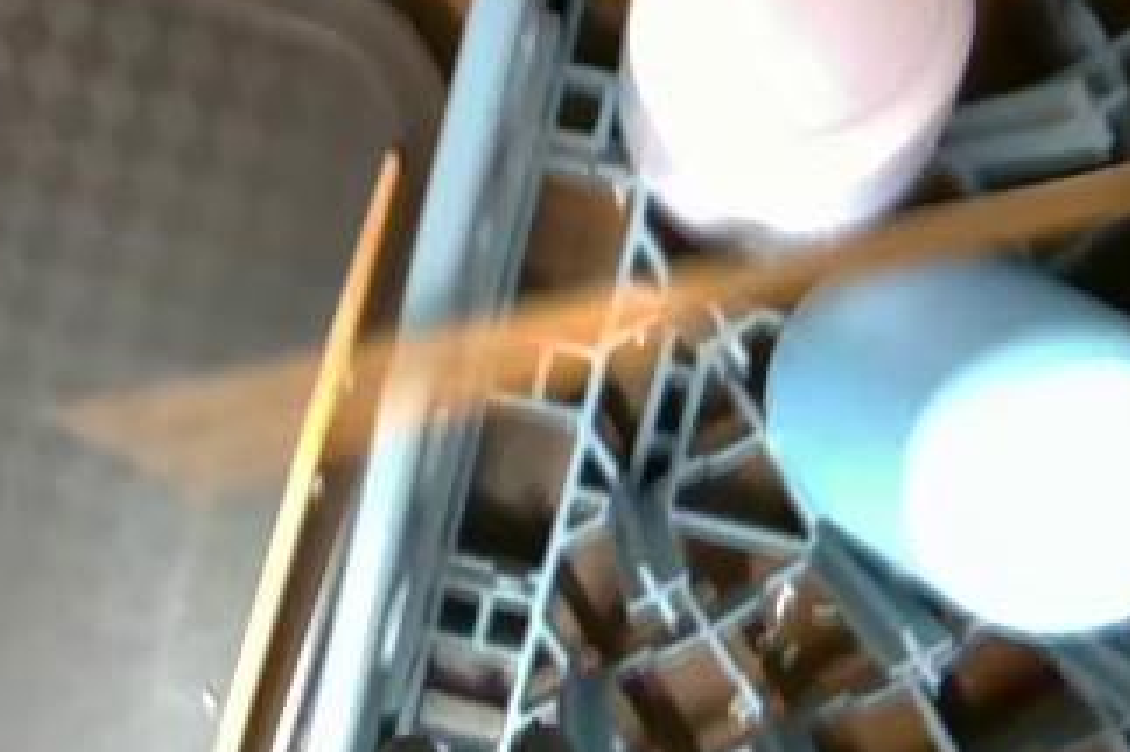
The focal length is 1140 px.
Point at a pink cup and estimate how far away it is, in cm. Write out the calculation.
Location: (792, 36)
Edges: (624, 41), (970, 41)
Size in pixels = 970 - 624 = 346 px
Physical size ≈ 5.8 cm
Distance from the camera = focal length × physical size / size in pixels = 1140 × 5.8 / 346 = 19.1 cm
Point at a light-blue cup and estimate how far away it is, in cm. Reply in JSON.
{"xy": [1002, 449], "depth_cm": 19.6}
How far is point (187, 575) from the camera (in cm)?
32.0
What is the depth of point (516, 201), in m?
0.252
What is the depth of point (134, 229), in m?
0.305
